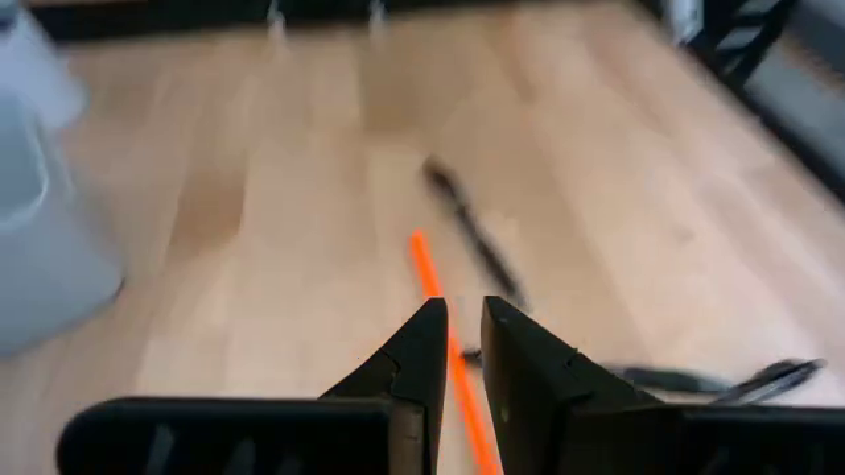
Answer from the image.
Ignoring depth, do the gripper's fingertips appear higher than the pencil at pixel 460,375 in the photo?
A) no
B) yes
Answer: B
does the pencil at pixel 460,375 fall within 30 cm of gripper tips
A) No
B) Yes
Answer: B
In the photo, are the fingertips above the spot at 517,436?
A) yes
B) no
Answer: A
